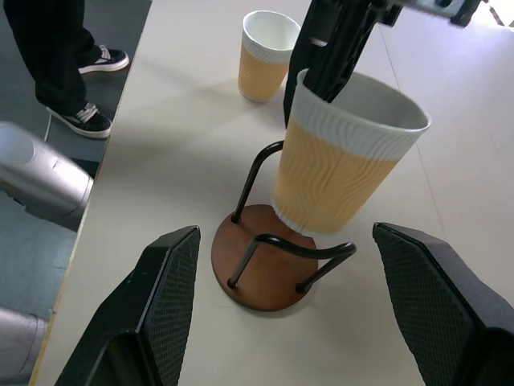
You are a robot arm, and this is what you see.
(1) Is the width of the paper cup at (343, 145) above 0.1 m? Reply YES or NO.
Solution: NO.
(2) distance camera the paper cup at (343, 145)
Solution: Approx. 0.158 m.
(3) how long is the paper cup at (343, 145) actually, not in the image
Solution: Approx. 0.100 m.
